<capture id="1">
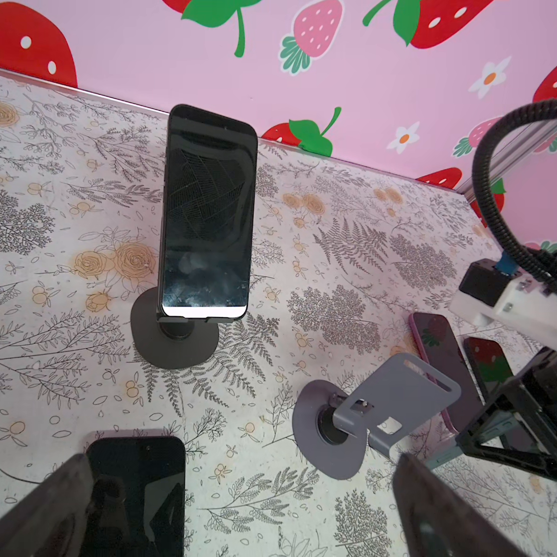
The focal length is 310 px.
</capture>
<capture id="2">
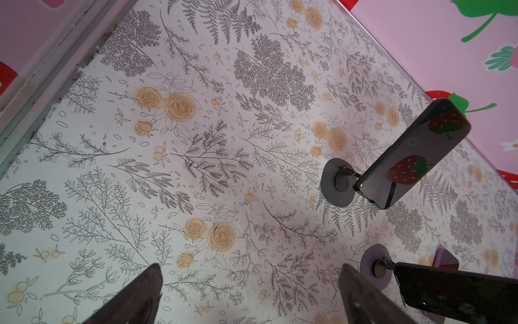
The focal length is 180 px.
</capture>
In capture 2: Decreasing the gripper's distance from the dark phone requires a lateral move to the right.
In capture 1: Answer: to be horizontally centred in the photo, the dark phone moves left.
